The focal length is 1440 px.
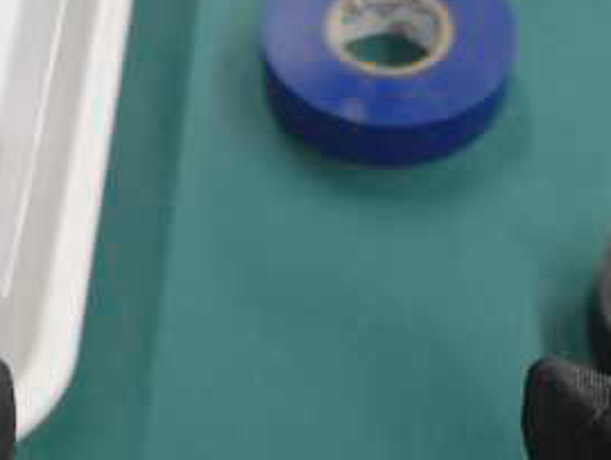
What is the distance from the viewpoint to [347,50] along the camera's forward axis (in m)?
0.45

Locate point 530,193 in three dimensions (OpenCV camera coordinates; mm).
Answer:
(65, -10, 419)

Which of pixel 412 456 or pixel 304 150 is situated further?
pixel 304 150

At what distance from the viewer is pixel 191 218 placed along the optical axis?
0.41m

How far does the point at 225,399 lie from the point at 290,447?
0.072ft

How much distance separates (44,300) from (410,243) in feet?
0.37

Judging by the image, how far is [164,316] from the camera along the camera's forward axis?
390 mm

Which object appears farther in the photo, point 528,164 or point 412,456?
point 528,164

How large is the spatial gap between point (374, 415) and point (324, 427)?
0.044ft

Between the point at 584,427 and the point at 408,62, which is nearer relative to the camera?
the point at 584,427

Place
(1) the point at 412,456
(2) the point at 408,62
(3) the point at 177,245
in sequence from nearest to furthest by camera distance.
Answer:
(1) the point at 412,456
(3) the point at 177,245
(2) the point at 408,62

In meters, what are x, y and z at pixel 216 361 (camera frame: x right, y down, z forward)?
(-0.024, 0.035, 0.382)

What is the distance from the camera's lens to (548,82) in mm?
444

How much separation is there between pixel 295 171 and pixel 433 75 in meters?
0.05

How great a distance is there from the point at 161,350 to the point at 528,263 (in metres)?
0.10

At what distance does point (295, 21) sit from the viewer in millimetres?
434

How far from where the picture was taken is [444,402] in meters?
0.38

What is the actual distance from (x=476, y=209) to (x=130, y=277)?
0.330ft

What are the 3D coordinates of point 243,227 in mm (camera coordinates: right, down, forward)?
(-18, -1, 408)

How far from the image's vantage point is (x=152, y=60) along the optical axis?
445 mm

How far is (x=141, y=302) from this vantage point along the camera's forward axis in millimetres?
392

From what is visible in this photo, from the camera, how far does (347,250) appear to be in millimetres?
405

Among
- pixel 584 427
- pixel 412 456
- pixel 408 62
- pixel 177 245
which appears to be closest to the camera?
pixel 584 427
